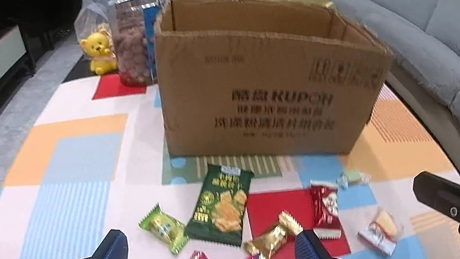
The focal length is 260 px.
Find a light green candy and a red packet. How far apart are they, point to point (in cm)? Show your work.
Light green candy: pixel (164, 228), depth ≈ 22.3 cm
Red packet: pixel (325, 213), depth ≈ 22.6 cm
Offset in the image plane ≈ 15.1 cm
Depth offset = 22.6 − 22.3 = 0.3 cm
Straight-line distance = √(offset in the image plane² + depth offset²) = √(15.1² + 0.3²) = 15.1 cm
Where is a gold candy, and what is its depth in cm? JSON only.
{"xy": [273, 238], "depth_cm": 21.8}
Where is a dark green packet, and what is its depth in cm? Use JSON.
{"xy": [219, 207], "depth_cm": 24.3}
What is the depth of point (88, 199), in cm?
25.9
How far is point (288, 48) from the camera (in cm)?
19.3
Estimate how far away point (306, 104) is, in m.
0.24
